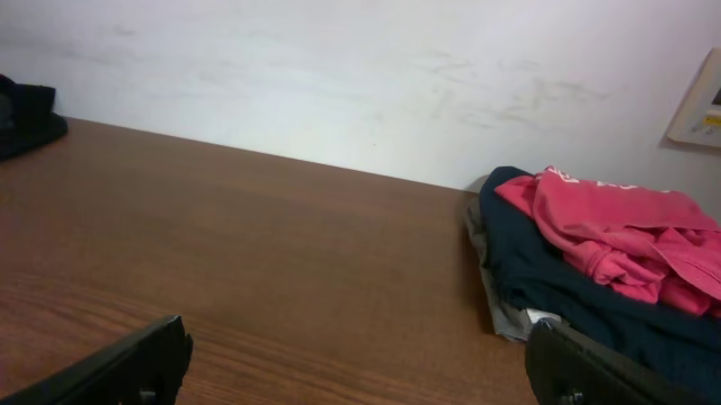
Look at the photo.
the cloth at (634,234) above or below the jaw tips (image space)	above
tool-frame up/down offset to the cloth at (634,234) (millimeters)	down: 96
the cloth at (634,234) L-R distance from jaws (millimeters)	right: 256
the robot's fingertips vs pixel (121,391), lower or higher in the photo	higher
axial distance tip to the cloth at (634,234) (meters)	0.22
